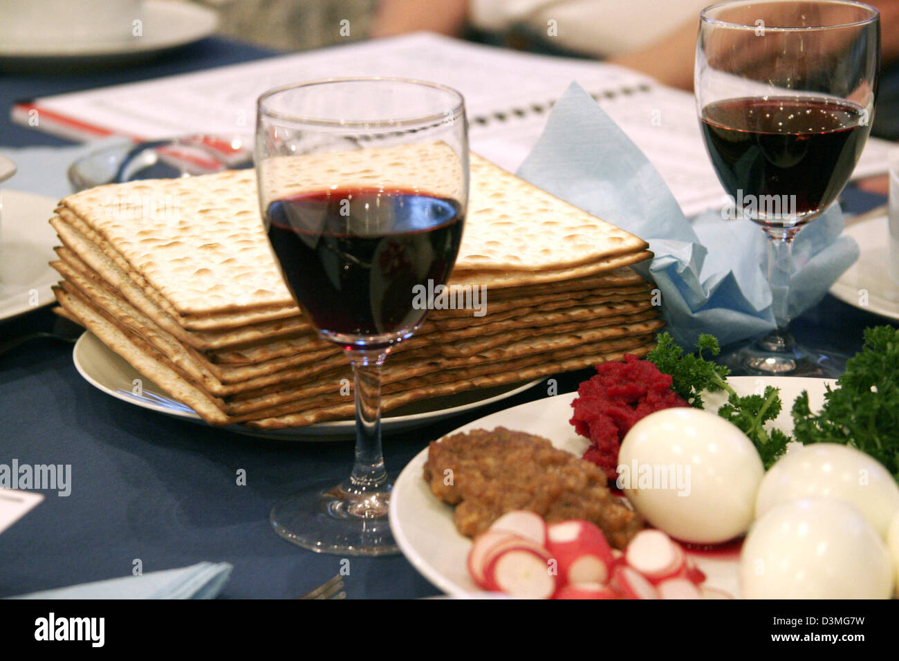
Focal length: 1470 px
The 3D distance between the light blue napkin seen at <680, 245> and the hard boiled egg seen at <814, 554> comes to 8.0in.
From the viewpoint of this photo, the wine glass seen at <359, 254> is 18.2in away.
The range from the camera to the sliced radish seen at <580, 551> is 17.3in.
